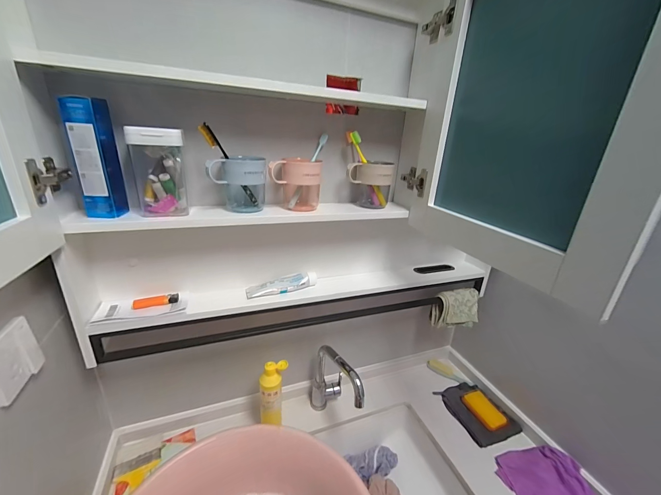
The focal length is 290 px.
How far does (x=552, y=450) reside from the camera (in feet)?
2.31

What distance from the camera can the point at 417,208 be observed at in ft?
2.10

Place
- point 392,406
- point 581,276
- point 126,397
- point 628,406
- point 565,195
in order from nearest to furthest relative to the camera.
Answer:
point 581,276
point 565,195
point 628,406
point 126,397
point 392,406

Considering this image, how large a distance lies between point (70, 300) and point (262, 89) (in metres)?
0.52

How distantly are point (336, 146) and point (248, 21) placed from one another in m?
0.28

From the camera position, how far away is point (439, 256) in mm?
883

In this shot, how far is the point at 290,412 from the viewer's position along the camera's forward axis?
0.84 m

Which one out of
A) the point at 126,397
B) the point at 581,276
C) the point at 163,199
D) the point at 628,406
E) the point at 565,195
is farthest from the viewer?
the point at 126,397

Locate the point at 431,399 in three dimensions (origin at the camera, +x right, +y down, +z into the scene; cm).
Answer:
(31.1, 47.0, 88.7)

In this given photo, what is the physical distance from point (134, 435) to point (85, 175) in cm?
64.6

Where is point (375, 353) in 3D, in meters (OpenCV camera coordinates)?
(0.167, 0.398, 1.076)

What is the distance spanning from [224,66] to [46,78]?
0.28 metres

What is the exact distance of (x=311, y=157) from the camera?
638 mm

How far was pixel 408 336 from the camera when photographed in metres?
1.08

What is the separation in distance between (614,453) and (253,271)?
0.92 meters

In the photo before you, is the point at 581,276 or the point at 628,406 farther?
the point at 628,406

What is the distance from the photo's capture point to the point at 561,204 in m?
0.41

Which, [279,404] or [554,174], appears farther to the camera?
[279,404]

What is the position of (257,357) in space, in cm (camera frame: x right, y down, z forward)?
(-22.1, 33.4, 86.9)

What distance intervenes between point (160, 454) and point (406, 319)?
82.2 centimetres

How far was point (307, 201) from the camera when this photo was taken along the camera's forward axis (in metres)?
0.63

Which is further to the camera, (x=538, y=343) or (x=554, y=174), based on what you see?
(x=538, y=343)

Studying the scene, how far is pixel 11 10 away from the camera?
38.5 centimetres
